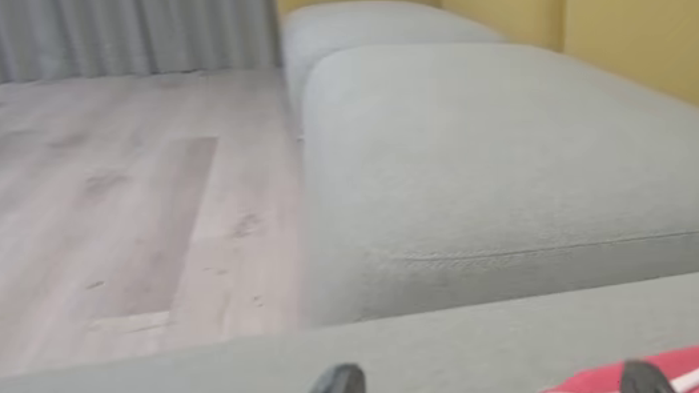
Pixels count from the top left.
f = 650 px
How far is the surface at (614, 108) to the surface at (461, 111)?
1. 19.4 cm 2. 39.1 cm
1
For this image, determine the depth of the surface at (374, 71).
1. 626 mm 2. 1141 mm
2
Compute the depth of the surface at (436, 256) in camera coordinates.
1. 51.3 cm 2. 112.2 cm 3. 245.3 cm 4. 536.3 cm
1
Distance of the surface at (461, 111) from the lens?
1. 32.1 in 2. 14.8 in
1
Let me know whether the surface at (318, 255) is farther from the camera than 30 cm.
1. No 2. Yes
2
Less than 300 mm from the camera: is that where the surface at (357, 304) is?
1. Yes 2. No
2
